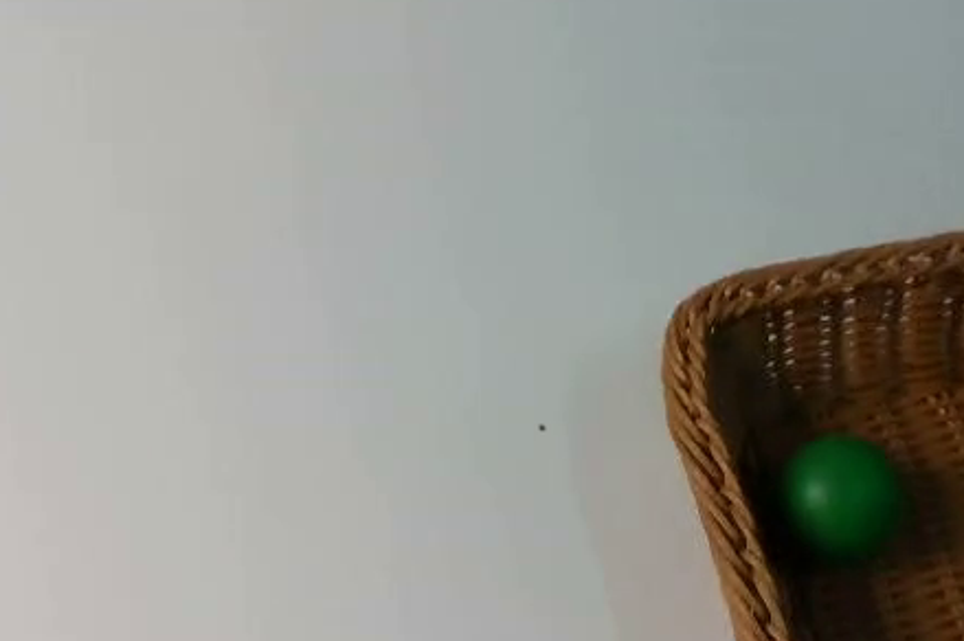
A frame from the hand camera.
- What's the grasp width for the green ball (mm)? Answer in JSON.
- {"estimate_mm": 41}
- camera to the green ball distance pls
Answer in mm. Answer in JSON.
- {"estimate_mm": 449}
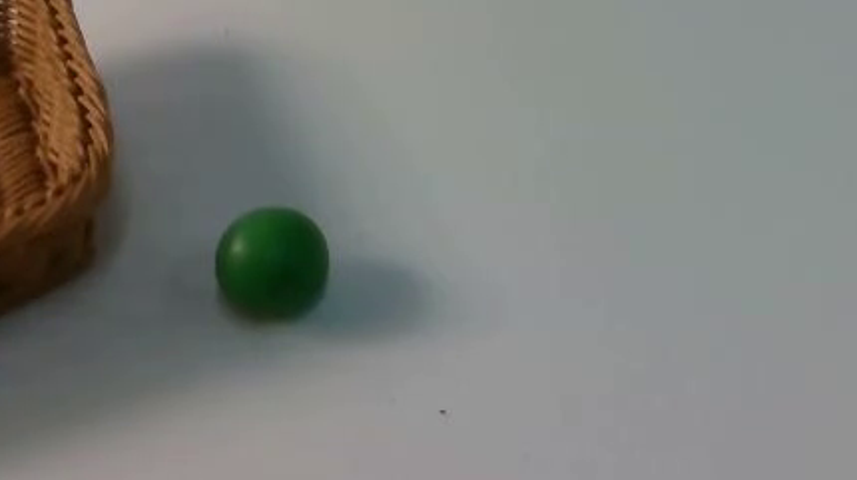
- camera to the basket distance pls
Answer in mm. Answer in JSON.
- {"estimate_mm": 550}
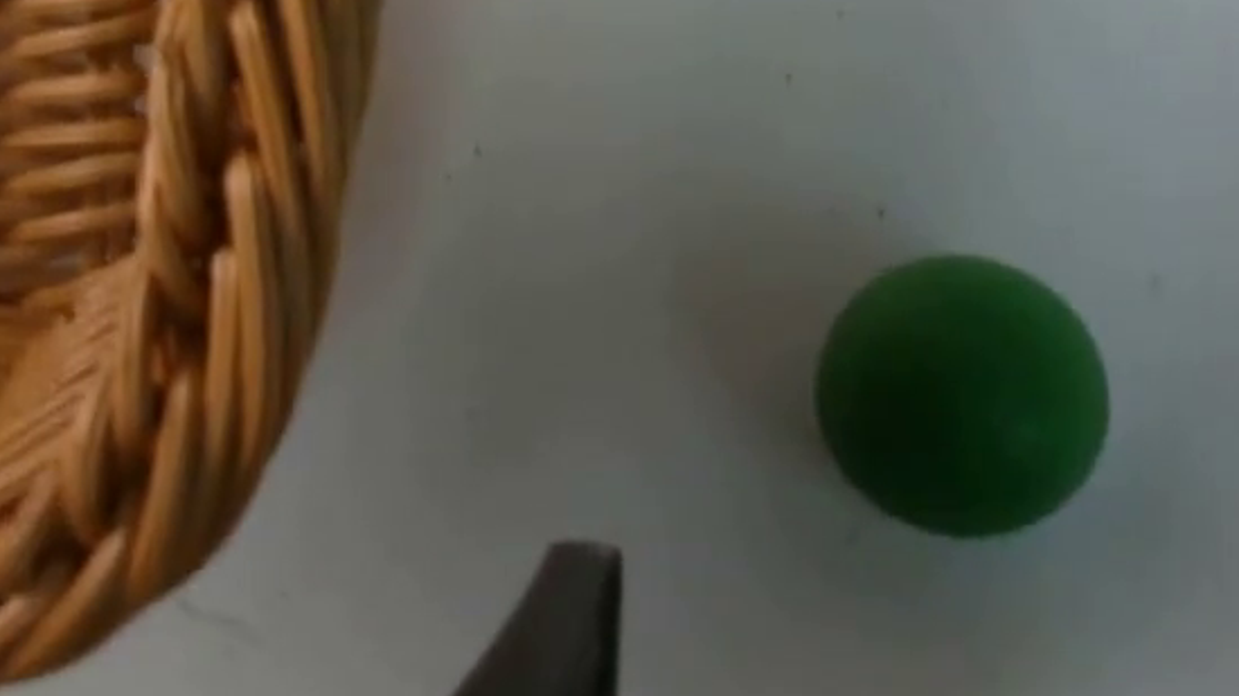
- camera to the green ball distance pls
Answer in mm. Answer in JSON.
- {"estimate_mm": 198}
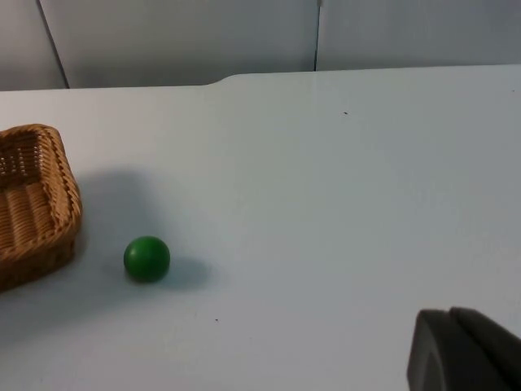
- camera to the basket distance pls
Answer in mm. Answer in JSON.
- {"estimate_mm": 550}
